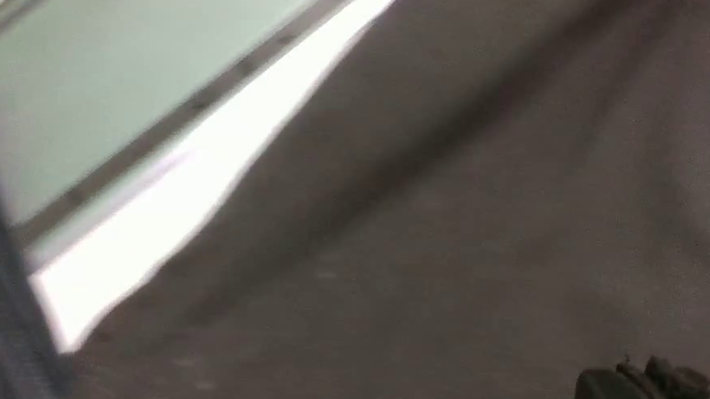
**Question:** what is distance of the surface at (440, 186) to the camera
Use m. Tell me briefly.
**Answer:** 0.269 meters.

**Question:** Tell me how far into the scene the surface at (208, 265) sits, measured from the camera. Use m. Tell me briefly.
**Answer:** 0.276 meters, roughly.

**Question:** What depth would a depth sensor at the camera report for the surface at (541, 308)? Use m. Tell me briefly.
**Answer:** Depth: 0.252 meters.

